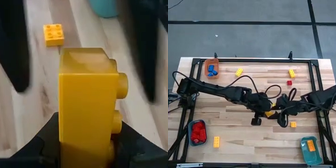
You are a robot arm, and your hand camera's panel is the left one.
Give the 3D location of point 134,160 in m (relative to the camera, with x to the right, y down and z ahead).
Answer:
(0.016, 0.025, 0.061)

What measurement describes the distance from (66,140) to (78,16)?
0.335 m

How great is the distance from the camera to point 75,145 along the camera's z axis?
0.071m

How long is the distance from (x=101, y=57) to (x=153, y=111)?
10.86 inches

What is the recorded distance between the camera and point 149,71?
0.079 metres

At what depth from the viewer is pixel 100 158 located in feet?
0.246

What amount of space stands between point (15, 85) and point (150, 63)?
0.057m

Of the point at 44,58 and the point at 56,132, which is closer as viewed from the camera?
the point at 56,132

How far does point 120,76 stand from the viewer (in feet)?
0.223

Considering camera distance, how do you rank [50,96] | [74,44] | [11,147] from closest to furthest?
[11,147], [50,96], [74,44]

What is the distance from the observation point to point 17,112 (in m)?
0.273

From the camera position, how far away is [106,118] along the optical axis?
2.67 inches

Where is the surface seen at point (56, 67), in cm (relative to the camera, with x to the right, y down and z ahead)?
(-4.7, -2.9, 31.7)

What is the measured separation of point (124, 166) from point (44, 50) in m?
0.284

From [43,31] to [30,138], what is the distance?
193mm

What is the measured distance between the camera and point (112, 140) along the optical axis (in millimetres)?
79

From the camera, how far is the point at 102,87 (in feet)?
0.205

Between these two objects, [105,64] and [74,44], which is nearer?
[105,64]

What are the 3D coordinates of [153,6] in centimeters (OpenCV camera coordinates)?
(2.5, -2.8, 7.2)

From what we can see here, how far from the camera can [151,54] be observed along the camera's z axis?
0.077m

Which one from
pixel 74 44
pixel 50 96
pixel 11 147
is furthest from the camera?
pixel 74 44

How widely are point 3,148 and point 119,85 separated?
0.794 feet
